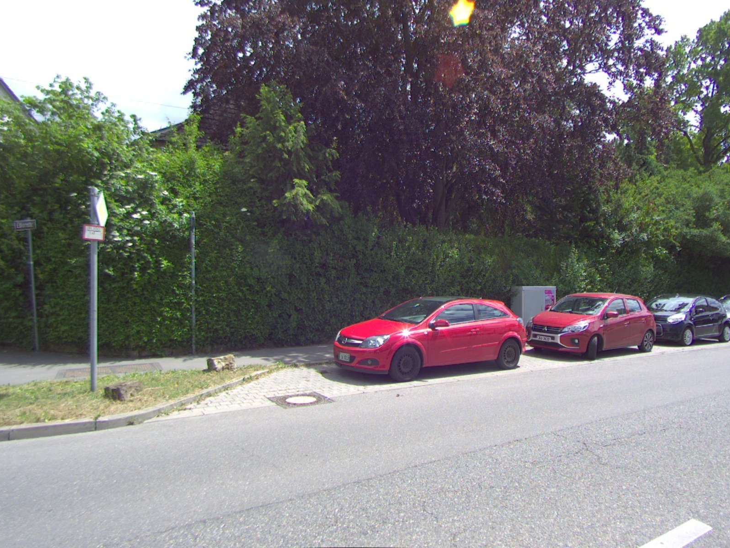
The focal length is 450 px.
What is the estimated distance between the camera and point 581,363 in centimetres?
964

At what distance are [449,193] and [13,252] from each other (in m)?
14.2

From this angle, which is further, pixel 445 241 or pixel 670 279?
pixel 670 279

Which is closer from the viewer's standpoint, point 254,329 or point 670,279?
point 254,329

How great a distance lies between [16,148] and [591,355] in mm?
14001

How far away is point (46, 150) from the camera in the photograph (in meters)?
9.49

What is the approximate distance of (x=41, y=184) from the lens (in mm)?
10755

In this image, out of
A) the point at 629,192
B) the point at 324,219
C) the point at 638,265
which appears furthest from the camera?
the point at 629,192

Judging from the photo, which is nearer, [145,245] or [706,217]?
[145,245]

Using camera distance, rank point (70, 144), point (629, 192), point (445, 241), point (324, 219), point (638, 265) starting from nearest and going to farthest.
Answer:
point (70, 144) → point (324, 219) → point (445, 241) → point (638, 265) → point (629, 192)

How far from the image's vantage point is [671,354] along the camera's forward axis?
10.6m

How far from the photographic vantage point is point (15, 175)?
395 inches

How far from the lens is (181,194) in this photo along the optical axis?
10.2 m

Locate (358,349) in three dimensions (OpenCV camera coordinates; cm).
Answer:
(-12, 124, 772)

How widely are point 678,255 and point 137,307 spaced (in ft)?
76.1

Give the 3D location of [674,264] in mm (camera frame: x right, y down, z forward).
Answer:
(14168, -434, 20829)

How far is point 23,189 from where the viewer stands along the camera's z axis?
10.2 metres

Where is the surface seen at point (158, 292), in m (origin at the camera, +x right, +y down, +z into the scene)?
(-4.47, 0.40, 9.62)

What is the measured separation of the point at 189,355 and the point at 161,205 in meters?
3.14

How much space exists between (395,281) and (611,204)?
38.3 feet

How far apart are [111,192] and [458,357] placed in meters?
8.04

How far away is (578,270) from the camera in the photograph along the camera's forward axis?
56.2ft

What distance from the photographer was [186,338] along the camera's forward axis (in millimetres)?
9954
